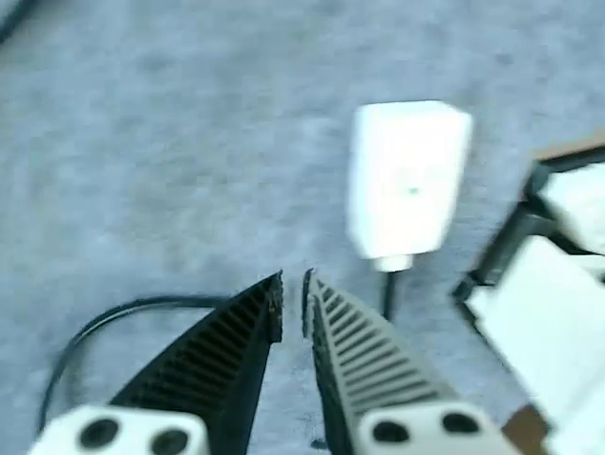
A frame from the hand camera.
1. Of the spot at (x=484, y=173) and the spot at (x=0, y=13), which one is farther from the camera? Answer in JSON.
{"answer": "spot at (x=484, y=173)"}
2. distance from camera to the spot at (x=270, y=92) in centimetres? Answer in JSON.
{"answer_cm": 13.9}
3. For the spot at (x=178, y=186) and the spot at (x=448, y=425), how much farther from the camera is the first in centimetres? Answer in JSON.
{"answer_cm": 7.3}
